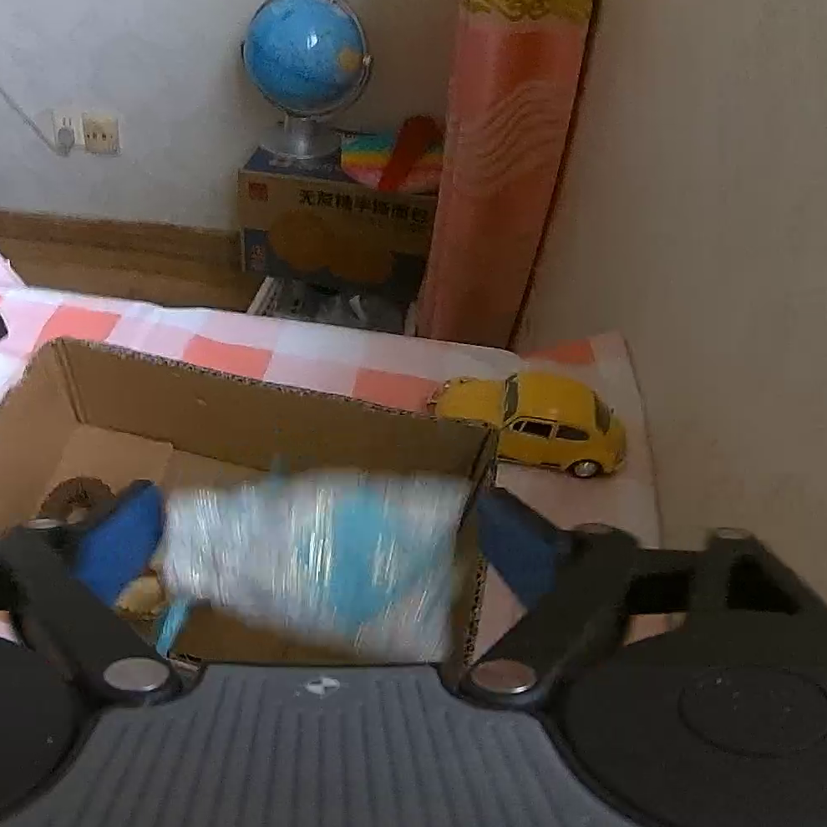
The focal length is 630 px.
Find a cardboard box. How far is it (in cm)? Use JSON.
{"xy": [312, 224], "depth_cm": 100.4}
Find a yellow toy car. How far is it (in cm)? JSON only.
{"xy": [554, 420], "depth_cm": 31.7}
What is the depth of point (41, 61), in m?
1.138
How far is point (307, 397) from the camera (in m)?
0.283
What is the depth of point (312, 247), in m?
1.034
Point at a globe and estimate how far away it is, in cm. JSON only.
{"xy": [303, 51], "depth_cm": 86.0}
